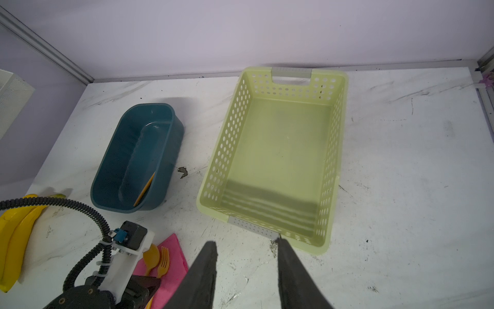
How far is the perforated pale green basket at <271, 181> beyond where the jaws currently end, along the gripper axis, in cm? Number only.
22.8
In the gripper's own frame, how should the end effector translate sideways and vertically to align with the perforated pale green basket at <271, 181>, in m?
0.060 to the right / 0.129 down
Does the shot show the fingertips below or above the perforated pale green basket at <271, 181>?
below
